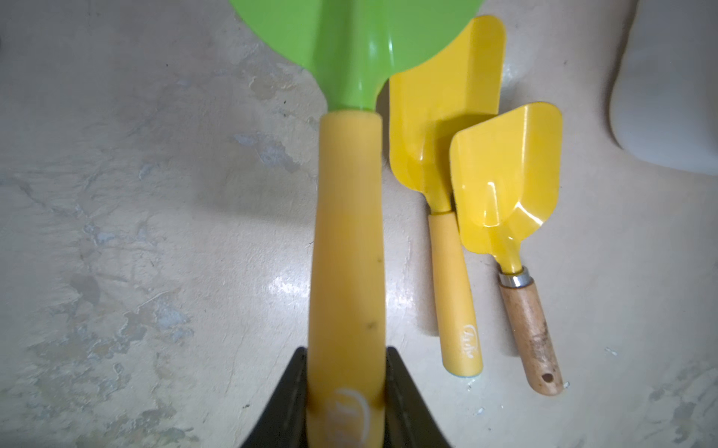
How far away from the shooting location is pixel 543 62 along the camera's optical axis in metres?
0.16

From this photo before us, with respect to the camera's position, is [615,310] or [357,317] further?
[615,310]

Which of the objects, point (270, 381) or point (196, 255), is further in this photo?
point (270, 381)

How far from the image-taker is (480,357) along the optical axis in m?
0.16

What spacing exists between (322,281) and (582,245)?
0.743ft

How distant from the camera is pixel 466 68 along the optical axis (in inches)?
5.61

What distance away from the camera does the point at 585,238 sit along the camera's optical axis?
0.19m

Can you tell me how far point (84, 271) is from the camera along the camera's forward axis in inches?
5.77

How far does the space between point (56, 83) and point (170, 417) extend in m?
0.20

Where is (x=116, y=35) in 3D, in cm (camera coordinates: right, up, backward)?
(-11.6, 8.6, -12.6)

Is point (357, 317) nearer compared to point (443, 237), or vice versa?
point (357, 317)

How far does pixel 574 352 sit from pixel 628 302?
0.194 feet

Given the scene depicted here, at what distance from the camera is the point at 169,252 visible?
151 mm

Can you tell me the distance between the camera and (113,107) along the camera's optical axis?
13.2 centimetres

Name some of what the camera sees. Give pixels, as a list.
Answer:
- green-bladed plastic toy shovel [352,47]

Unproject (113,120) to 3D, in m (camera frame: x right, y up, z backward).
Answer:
(-0.124, 0.048, -0.133)

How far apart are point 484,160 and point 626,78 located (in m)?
0.11

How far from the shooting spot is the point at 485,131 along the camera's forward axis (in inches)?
5.67
